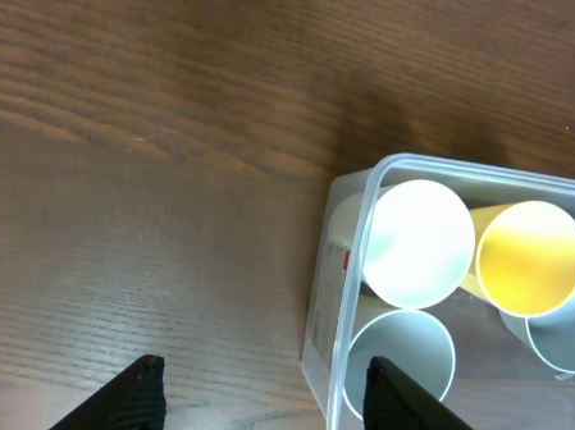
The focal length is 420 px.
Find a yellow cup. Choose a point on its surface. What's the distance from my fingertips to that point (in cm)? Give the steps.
Where the fingertips would meet: at (254, 378), depth ≈ 9.5 cm
Yellow cup: at (526, 274), depth ≈ 28.7 cm
Ahead = object depth - fingertip depth = 28.7 - 9.5 = 19.2 cm
Right of the fingertips ≈ 18.7 cm
Down from the fingertips ≈ -0.3 cm
Straight-line distance = √(ahead² + right² + down²) = √(19.2² + 18.7² + (-0.3)²) = 26.8 cm
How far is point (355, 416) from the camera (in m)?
0.26
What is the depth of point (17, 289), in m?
0.29
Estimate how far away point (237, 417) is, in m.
0.34
